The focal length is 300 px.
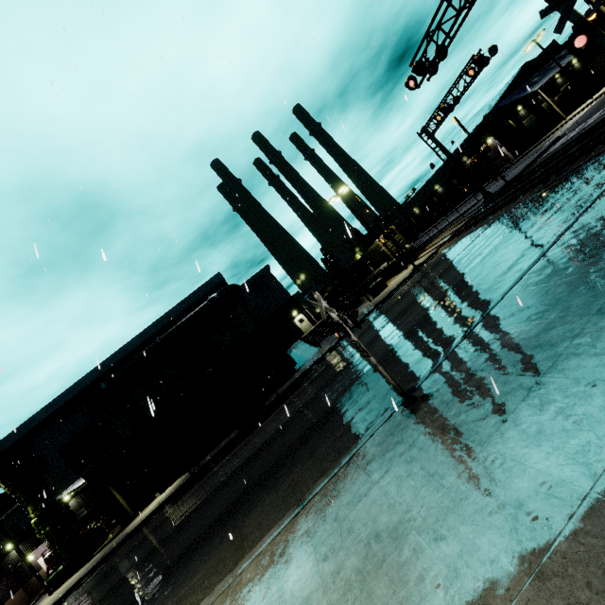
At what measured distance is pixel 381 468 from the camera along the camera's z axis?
4.82 meters

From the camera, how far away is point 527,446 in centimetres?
321

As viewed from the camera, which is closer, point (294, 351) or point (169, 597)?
point (169, 597)

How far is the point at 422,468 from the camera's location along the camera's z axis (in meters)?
4.13

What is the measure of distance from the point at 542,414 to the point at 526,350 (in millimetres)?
1502

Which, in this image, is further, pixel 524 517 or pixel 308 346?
pixel 308 346

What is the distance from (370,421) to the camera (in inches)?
287

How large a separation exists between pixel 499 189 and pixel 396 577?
3219 centimetres

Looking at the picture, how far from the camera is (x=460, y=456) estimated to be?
12.5 feet

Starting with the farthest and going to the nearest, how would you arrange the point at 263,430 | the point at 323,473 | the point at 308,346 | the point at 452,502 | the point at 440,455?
the point at 308,346, the point at 263,430, the point at 323,473, the point at 440,455, the point at 452,502

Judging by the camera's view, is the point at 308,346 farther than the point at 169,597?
Yes

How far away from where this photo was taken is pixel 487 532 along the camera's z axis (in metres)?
2.77

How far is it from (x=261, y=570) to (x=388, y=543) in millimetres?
2678

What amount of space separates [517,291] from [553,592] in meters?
5.82

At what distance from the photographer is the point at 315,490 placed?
577cm

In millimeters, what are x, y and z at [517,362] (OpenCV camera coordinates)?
(3216, 898, 4523)

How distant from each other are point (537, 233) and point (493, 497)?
9934 millimetres

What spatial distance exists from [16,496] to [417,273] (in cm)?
3340

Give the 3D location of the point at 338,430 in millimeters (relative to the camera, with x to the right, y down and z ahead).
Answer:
(994, 3497, 8258)

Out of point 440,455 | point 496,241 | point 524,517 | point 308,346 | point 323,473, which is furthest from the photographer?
point 308,346

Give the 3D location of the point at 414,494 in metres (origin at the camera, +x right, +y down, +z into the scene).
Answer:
(1.42, 2.43, 3.82)

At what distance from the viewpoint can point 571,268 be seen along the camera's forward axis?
5.68 metres

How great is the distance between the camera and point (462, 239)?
67.3 ft
